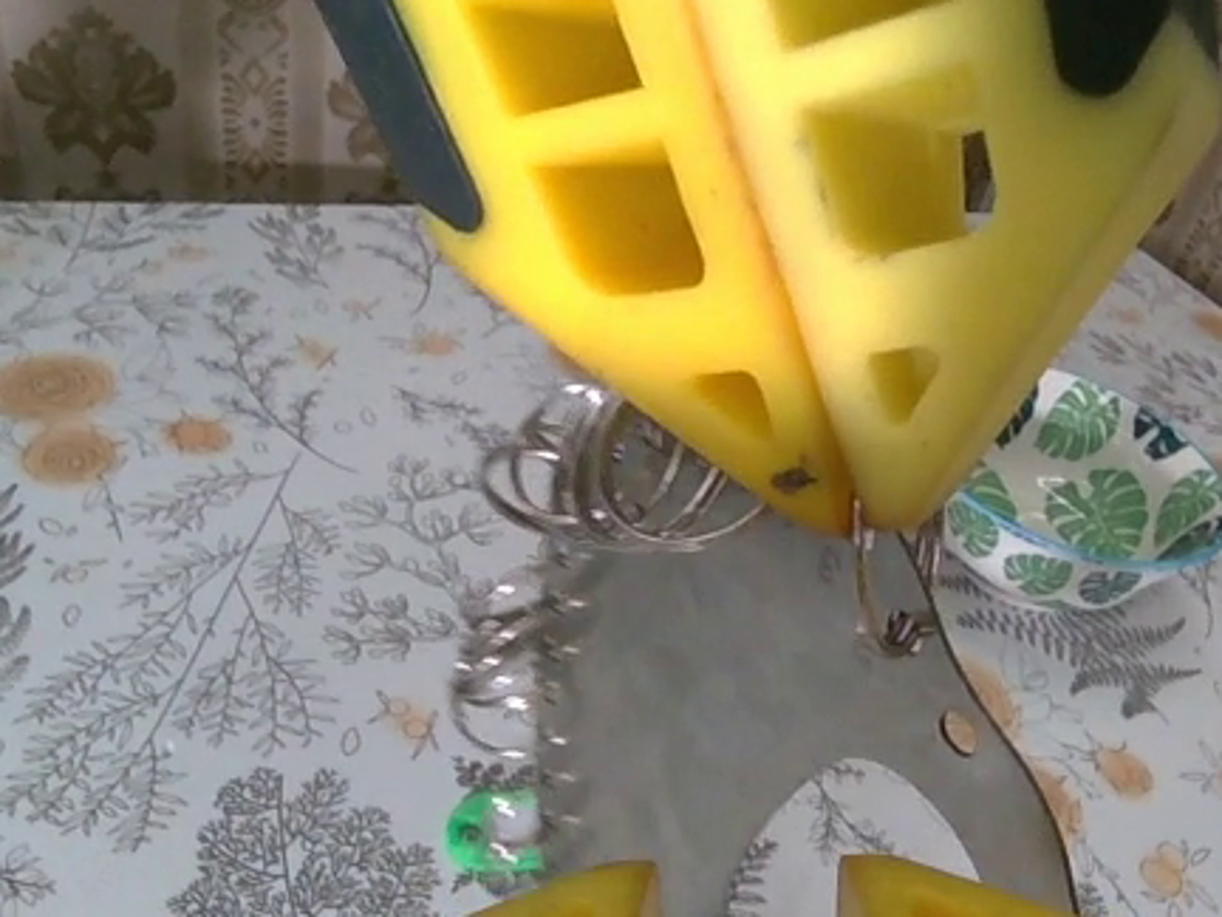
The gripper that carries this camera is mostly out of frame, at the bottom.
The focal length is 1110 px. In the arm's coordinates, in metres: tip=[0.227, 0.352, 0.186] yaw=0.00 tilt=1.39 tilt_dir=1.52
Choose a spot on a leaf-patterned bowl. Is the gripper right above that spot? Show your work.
Leaf-patterned bowl: at (1084, 491)
Going straight down, the gripper lands at: (752, 912)
Offset right in the picture ~ 0.179 m
Offset up in the picture ~ 0.305 m
Picture right, in the arm's axes = (cos(yaw), sin(yaw)) = (cos(0.00), sin(0.00)) = (1.000, 0.000)
Picture up, in the arm's axes = (-sin(yaw), cos(yaw)) = (0.000, 1.000)
Move = offset right * picture right + offset up * picture up = 0.179 * (1.000, 0.000) + 0.305 * (0.000, 1.000) = (0.179, 0.305) m
Target = tip + move = (0.227, 0.352) + (0.179, 0.305) = (0.406, 0.657) m
Distance to move = sqrt(0.179**2 + 0.305**2) = 0.354 m
Lined up (within 0.02 m)? 0.354 >= 0.02, so no
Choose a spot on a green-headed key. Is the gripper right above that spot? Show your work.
Green-headed key: at (496, 836)
Going straight down, the gripper lands at: (752, 912)
Offset right in the picture ~ -0.025 m
Offset up in the picture ~ 0.124 m
Picture right, in the arm's axes = (cos(yaw), sin(yaw)) = (cos(0.00), sin(0.00)) = (1.000, 0.000)
Picture up, in the arm's axes = (-sin(yaw), cos(yaw)) = (0.000, 1.000)
Move = offset right * picture right + offset up * picture up = -0.025 * (1.000, 0.000) + 0.124 * (0.000, 1.000) = (-0.025, 0.124) m
Target = tip + move = (0.227, 0.352) + (-0.025, 0.124) = (0.202, 0.476) m
Distance to move = sqrt((-0.025)**2 + 0.124**2) = 0.126 m
Lined up (within 0.02 m)? 0.126 >= 0.02, so no
